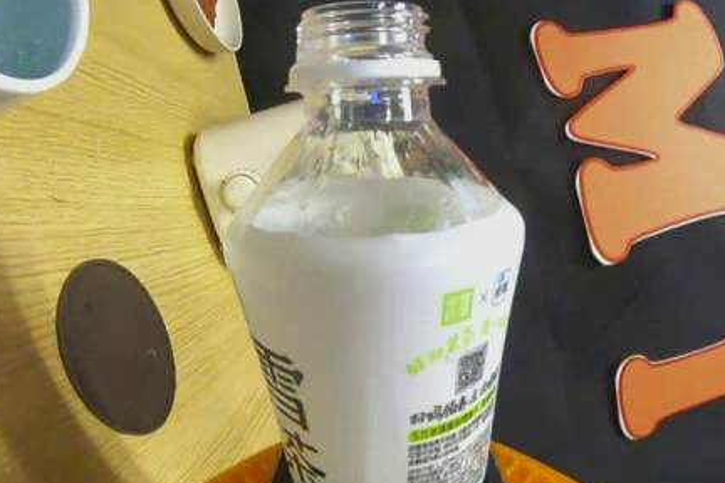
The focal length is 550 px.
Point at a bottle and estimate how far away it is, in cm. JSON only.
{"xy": [380, 334], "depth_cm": 8.5}
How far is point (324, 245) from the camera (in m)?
0.082
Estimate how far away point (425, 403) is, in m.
0.093
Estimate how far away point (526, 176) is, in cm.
55.9
